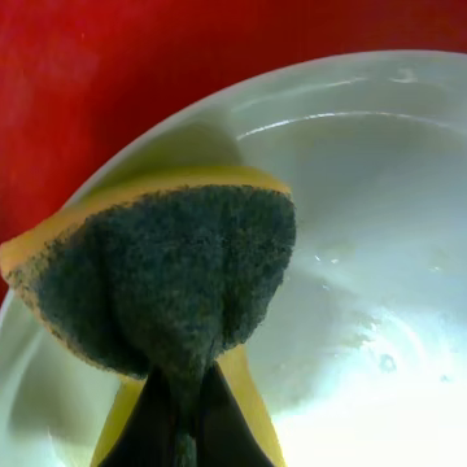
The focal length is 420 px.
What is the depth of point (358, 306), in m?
0.114
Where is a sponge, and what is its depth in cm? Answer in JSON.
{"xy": [144, 273], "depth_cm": 8.7}
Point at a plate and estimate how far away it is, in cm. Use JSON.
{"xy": [427, 344], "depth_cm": 12.0}
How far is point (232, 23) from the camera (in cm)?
9.7
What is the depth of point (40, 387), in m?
0.110
